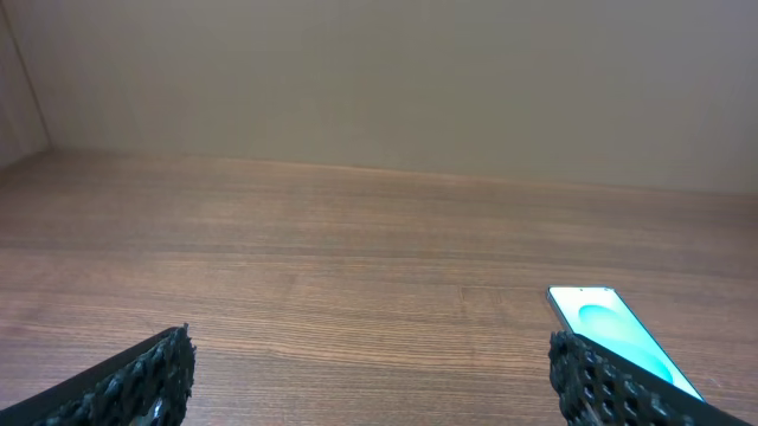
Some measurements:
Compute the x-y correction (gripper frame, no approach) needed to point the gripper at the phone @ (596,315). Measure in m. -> The alignment correction needed for the phone @ (596,315) in the gripper's frame is 0.198 metres to the right and 0.164 metres down.
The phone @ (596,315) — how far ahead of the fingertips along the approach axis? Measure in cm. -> Projected onto the approach axis, the distance from the fingertips to the phone @ (596,315) comes to 20.2 centimetres.
